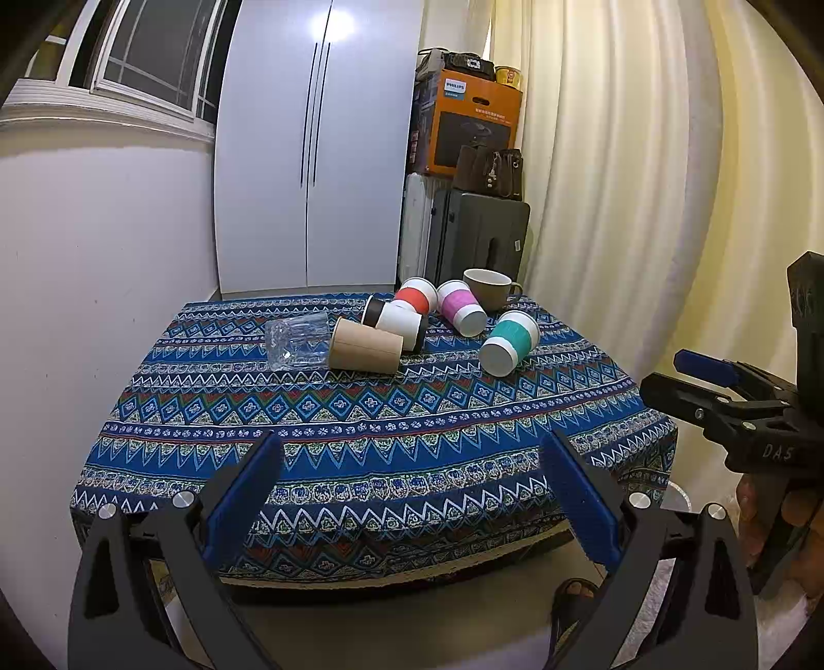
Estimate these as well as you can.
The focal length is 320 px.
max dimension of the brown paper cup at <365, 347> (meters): 0.087
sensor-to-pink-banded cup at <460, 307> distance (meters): 0.516
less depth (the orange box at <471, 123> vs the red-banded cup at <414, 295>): red-banded cup
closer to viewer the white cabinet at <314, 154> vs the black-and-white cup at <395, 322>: black-and-white cup
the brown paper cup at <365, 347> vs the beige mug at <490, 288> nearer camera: brown paper cup
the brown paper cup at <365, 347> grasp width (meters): 0.057
